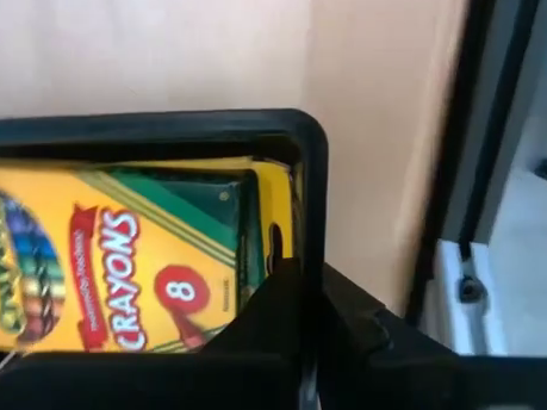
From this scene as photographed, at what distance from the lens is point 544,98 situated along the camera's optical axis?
0.135 m

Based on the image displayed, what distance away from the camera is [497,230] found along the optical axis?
153 millimetres

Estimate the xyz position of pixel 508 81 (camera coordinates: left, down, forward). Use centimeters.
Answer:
(-8.1, -4.3, 13.4)

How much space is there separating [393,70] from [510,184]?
0.204 feet

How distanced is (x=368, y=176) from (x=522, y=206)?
0.198 feet

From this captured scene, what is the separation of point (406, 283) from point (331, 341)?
0.099 metres

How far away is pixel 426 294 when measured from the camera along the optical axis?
15.9 centimetres

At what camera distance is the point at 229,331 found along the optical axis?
0.064 meters

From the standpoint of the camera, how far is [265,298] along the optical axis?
3.08 inches

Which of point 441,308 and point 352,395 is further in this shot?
point 441,308

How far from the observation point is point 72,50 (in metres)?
0.133

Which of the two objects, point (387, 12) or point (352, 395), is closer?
point (352, 395)

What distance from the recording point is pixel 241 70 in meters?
0.135

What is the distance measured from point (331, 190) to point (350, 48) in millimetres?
51

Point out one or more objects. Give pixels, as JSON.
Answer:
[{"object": "yellow-and-green crayon box", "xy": [106, 265]}]

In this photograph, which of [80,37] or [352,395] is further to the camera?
[80,37]

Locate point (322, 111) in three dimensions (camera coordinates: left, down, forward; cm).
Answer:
(-1.7, -3.4, 14.0)

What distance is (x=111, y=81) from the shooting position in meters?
0.136
